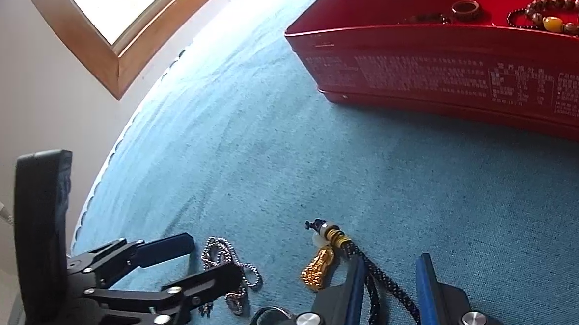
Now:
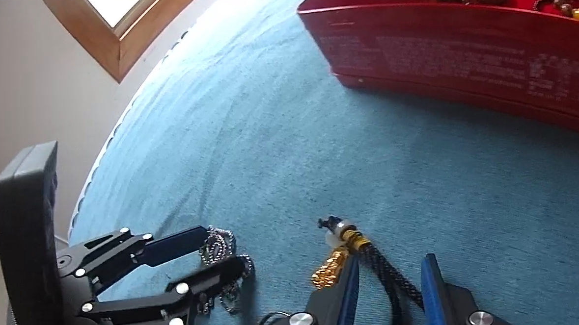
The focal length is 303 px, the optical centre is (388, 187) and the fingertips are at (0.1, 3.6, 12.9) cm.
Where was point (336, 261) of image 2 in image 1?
[322, 258]
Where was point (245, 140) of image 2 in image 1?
[242, 154]
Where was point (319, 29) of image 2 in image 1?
[305, 50]
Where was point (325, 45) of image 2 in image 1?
[311, 65]
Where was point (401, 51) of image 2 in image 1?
[377, 69]
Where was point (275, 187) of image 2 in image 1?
[269, 196]
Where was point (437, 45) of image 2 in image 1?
[408, 62]
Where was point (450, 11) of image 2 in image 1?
[419, 31]
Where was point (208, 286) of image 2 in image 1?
[203, 288]
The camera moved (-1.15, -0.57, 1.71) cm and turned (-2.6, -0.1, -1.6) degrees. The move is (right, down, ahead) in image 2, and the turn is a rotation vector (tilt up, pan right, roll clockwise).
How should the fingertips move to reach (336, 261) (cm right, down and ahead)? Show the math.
In image 1: (322, 258)
Lens distortion: small
With the camera's turn undone = (322, 258) rotated by (2.6, 0.1, 1.6) degrees = (321, 242)
Parallax in y = 242 - 261 = -19 px
Pixels from centre = 242 - 187 = 55 px
Depth = (focal length · move down - pixels from centre · move ahead) / parallax = (303 · (-0.57) - 55 · 1.71) / (-19) = (-172.71 - 94.05) / (-19) = -266.76 / (-19) = 14.0 cm
Right of the camera ≈ -2.5 cm
Down from the camera ≈ 3.6 cm
From the fingertips = (right, down, depth) - fingertips = (-2.5, 3.6, 14.0) - (0.1, 3.6, 12.9) = (-2.6, 0.0, 1.1) cm
Is that point where the fingertips would close? maybe
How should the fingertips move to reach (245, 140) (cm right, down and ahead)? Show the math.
In image 1: (242, 154)
Lens distortion: too large to triangulate
Depth by eye ≈ 22.3 cm
Right of the camera ≈ -11.5 cm
Down from the camera ≈ -3.8 cm
From the fingertips = (right, down, depth) - fingertips = (-11.5, -3.8, 22.3) - (0.1, 3.6, 12.9) = (-11.6, -7.4, 9.4) cm
Is that point where the fingertips would close? no
